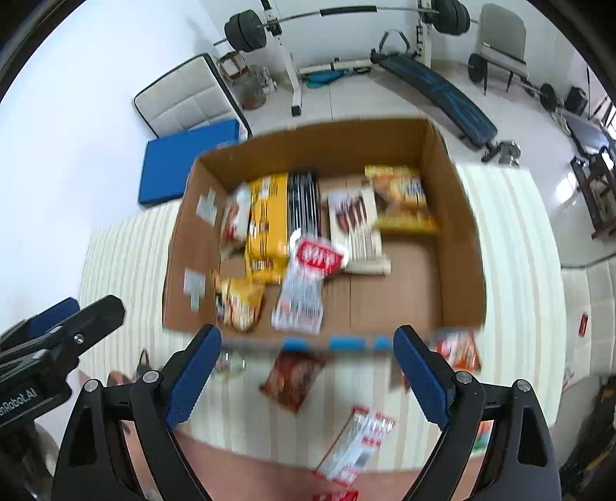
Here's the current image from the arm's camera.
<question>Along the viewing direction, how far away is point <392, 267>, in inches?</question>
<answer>About 11.3 in.</answer>
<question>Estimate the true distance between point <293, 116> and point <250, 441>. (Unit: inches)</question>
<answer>About 66.5 in.</answer>
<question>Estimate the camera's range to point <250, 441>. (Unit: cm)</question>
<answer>About 27.6 cm.</answer>
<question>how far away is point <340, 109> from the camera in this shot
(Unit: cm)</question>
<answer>About 132.9 cm.</answer>
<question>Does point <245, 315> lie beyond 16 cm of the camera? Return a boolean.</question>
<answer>True</answer>
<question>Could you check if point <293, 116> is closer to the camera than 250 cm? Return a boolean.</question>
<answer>True</answer>
